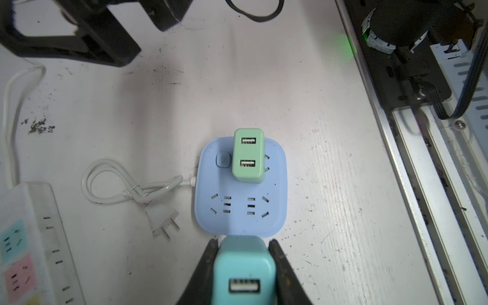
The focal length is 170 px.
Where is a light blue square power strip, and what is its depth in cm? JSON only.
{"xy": [274, 190], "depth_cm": 17.6}
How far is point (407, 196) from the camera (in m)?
0.185
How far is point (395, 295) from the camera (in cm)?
16.6
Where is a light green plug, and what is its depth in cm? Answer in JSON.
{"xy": [248, 155], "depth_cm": 14.1}
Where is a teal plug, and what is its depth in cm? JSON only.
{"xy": [243, 272], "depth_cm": 6.7}
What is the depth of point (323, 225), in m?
0.189
